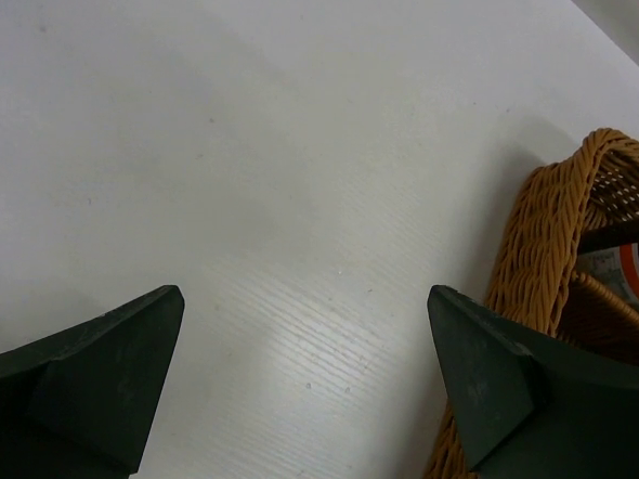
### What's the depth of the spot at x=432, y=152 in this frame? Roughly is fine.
306 mm.

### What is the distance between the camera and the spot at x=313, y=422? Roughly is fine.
231 mm.

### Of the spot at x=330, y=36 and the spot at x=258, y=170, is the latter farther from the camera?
No.

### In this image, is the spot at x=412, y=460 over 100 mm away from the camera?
Yes.

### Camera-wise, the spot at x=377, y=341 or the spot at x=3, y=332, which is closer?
The spot at x=3, y=332.

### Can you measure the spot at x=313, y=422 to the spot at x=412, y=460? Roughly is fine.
68 mm.

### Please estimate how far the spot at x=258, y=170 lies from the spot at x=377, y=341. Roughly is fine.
126 mm.

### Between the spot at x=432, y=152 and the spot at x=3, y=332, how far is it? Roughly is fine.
275 mm.

